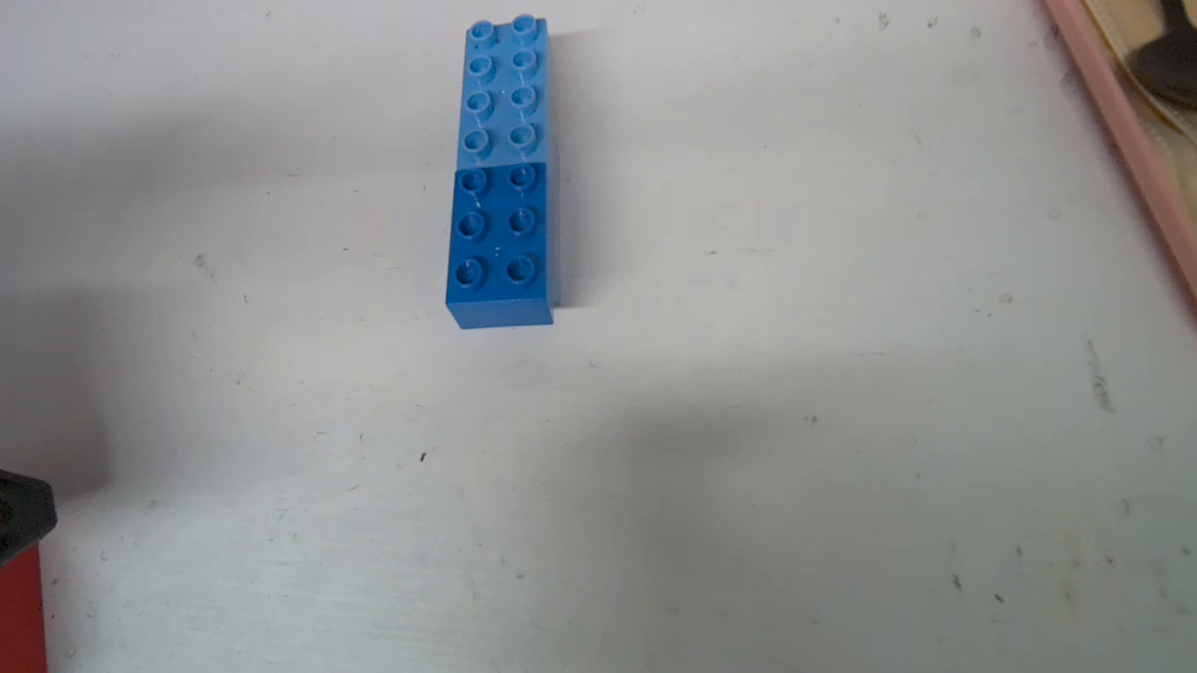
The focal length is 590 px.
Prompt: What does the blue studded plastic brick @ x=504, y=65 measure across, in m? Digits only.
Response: 0.03

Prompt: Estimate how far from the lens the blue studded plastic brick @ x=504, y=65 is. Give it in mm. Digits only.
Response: 197

